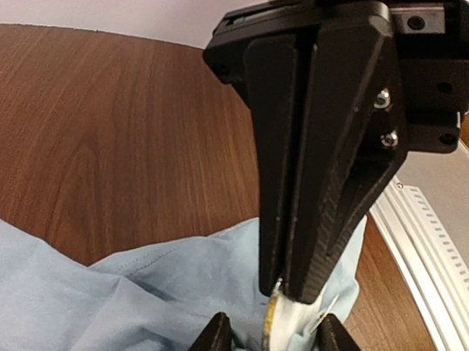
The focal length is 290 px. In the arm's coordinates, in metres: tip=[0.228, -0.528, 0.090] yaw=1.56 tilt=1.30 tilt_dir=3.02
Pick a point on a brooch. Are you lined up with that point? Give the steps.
Brooch: at (286, 333)
Spot straight below the gripper: (275, 326)
Gap right in the picture ≈ -0.002 m
Gap up in the picture ≈ -0.007 m
Picture right, in the arm's axes = (cos(yaw), sin(yaw)) = (cos(1.56), sin(1.56)) = (0.011, 1.000)
Picture up, in the arm's axes = (-sin(yaw), cos(yaw)) = (-1.000, 0.011)
Move = gap right × picture right + gap up × picture up = -0.002 × (0.011, 1.000) + (-0.007) × (-1.000, 0.011) = (0.007, -0.002) m
Goal = tip + move = (0.228, -0.528) + (0.007, -0.002) = (0.235, -0.530) m
Length of the move = √(0.007² + (-0.002)²) = 0.007 m
Lined up (within 0.02 m)? 0.007 < 0.02, so yes
